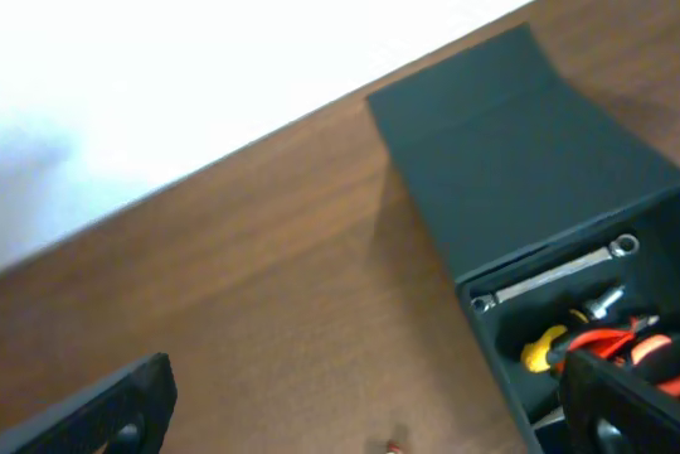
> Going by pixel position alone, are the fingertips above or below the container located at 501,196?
Below
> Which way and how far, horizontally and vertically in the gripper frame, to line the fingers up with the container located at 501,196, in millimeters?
Right by 116 mm and down by 62 mm
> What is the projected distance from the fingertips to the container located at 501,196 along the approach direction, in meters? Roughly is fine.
Approximately 0.27 m
